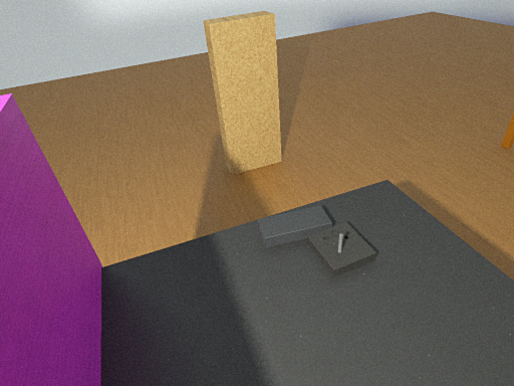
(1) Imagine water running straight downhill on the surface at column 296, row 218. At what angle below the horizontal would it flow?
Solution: about 0 deg
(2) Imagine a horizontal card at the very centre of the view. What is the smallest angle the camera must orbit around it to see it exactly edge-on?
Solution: about 37 deg
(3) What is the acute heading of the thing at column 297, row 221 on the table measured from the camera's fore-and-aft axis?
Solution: about 80 deg
